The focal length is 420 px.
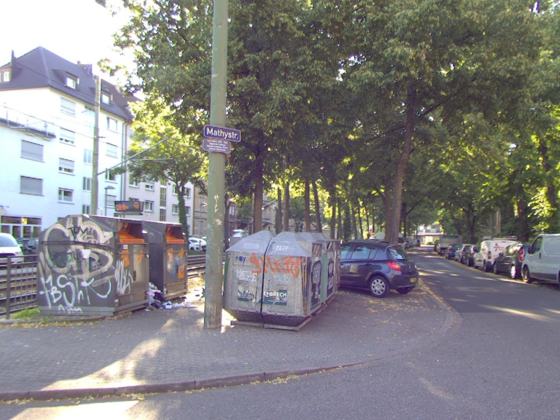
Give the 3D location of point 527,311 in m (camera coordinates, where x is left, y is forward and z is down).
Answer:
(-5.40, 9.09, 2.13)

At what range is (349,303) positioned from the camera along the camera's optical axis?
9.75 metres

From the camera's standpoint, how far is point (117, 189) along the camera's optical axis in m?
49.3

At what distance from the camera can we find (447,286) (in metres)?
14.1

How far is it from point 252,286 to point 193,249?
27.9 metres

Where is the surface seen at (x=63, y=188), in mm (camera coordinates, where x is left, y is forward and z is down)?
(21676, 43115, -2079)

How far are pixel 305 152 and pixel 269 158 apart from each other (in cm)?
474

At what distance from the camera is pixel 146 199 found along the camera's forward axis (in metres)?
55.3

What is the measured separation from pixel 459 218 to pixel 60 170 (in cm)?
5089

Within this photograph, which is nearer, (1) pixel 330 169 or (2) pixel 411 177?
(1) pixel 330 169

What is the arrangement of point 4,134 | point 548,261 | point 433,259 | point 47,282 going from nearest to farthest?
point 47,282
point 548,261
point 433,259
point 4,134

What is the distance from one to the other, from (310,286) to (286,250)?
1053 millimetres

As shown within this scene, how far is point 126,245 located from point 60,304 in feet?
5.08

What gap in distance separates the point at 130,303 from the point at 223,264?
2316 mm

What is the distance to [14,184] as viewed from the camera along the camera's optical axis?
120ft

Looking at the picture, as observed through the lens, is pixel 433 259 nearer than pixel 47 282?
No

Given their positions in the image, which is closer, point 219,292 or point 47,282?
point 219,292

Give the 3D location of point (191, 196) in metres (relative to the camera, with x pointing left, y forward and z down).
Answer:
(13.70, 66.16, -1.94)

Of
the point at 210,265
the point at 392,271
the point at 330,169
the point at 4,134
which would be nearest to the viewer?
the point at 210,265

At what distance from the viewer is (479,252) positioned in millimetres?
24083

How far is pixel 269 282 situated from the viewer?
23.0ft

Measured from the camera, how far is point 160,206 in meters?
59.4

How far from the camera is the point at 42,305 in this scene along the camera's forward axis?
7854 millimetres
